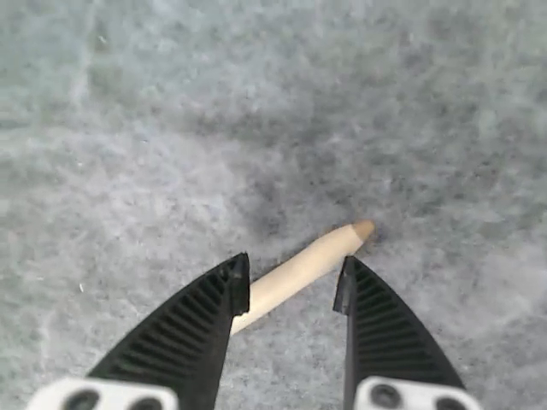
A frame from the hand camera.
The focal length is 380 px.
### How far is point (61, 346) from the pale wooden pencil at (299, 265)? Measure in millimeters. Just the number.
103

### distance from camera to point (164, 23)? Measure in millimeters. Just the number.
112

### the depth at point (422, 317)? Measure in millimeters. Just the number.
139

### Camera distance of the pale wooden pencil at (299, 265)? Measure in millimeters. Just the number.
130

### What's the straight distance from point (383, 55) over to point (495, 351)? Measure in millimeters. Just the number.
112

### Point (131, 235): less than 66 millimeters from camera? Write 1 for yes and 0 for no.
0

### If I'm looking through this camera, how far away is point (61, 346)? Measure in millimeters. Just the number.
154

